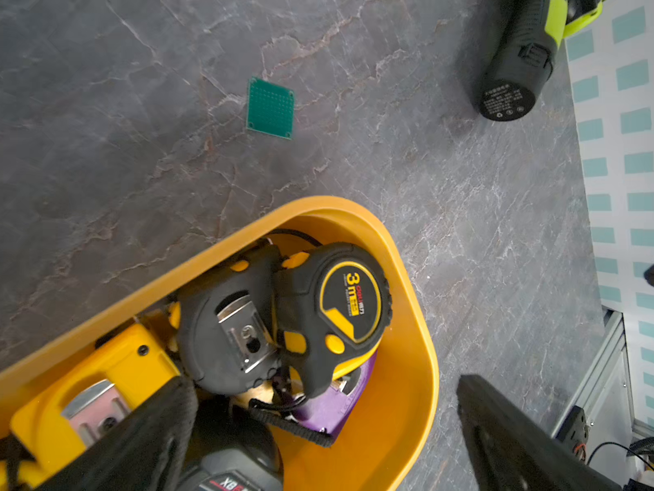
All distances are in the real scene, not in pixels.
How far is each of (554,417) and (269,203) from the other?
0.52m

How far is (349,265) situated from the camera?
0.14 metres

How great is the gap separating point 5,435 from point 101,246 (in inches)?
3.24

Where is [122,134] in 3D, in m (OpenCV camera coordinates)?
(-0.105, -0.053, 0.136)

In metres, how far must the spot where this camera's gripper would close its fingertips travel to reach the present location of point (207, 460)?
0.08

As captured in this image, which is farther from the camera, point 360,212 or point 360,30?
point 360,30

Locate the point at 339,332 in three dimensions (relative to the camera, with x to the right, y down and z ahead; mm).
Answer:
(6, 40, 137)

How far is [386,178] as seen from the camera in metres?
0.23

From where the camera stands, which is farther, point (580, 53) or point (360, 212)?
point (580, 53)

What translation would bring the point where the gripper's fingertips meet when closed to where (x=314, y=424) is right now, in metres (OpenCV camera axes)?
(-0.005, 0.055, 0.076)

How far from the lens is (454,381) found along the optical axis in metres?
0.29

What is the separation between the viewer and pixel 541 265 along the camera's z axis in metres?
0.37

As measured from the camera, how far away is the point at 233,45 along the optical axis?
0.522 feet

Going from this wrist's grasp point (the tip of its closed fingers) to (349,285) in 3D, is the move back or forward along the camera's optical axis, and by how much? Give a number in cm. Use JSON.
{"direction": "forward", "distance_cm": 4.7}

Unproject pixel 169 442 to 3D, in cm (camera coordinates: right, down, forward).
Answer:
(-4.9, 5.7, 8.5)

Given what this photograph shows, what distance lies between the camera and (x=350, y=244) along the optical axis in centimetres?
15.0

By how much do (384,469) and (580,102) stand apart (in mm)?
550

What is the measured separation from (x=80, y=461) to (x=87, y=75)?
0.500 feet

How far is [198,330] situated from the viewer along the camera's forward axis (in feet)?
0.43

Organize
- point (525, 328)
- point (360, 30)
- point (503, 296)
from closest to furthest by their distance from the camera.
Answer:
point (360, 30) < point (503, 296) < point (525, 328)

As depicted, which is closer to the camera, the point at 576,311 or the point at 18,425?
the point at 18,425

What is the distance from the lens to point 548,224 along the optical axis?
1.225 feet

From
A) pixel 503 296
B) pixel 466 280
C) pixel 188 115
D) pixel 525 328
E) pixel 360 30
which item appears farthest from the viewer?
pixel 525 328

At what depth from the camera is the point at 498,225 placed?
312mm

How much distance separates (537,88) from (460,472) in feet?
1.21

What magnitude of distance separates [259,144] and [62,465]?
0.17m

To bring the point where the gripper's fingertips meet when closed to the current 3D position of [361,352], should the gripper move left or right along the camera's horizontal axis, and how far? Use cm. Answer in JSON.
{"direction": "right", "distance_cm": 2.1}
